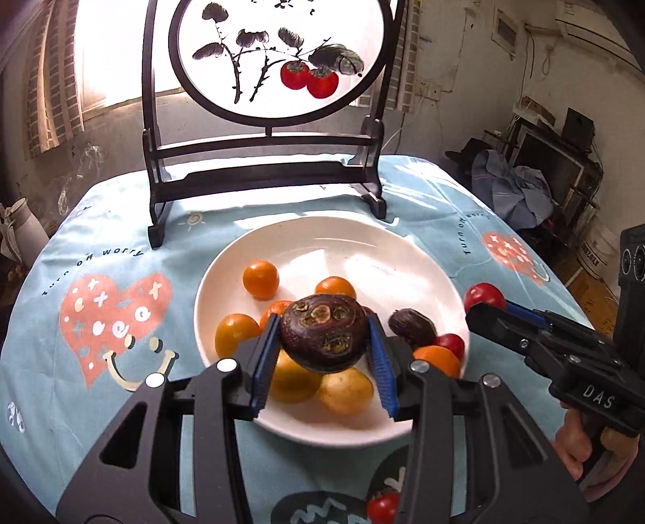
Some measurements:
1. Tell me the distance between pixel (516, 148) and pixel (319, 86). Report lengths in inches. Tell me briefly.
A string stretched from pixel (516, 148) to pixel (319, 86) would measure 57.4 in.
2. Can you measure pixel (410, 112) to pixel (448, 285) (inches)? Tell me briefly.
The Euclidean distance from pixel (410, 112) to pixel (448, 285) measures 33.8 in.
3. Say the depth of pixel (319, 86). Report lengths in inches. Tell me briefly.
The distance between the lens and pixel (319, 86) is 11.0 in.
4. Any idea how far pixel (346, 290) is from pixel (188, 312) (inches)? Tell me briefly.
A string stretched from pixel (346, 290) to pixel (188, 312) would measure 6.1 in.
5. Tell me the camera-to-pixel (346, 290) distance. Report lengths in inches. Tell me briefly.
Relative to the camera, pixel (346, 290) sits at a depth of 8.5 in.
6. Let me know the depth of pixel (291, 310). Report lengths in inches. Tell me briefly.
From the viewpoint of this photo, pixel (291, 310) is 4.5 in away.
